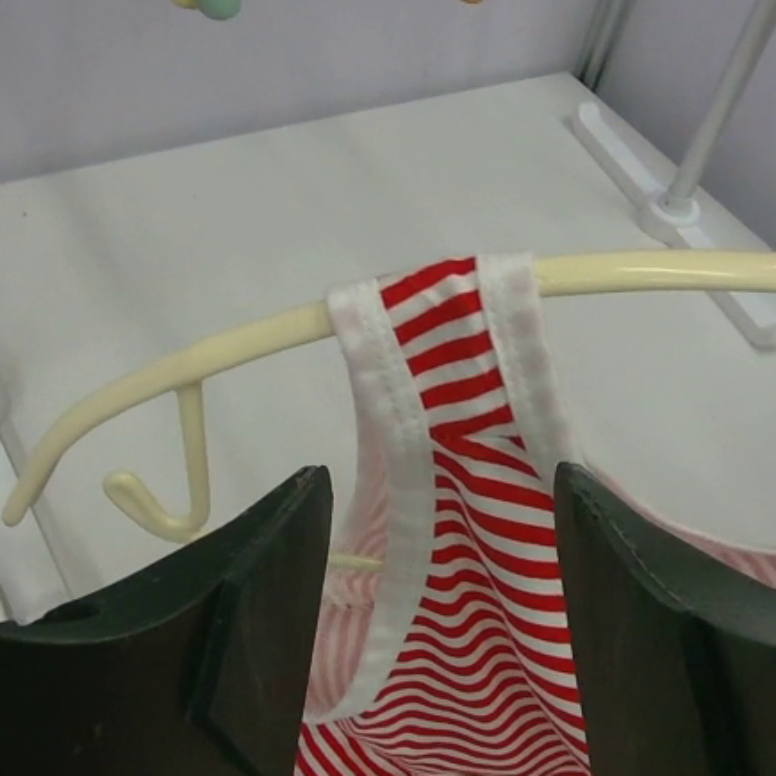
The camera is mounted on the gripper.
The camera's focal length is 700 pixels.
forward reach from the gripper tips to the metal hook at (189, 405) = 3.2cm
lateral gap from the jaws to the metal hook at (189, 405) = 6.5cm left
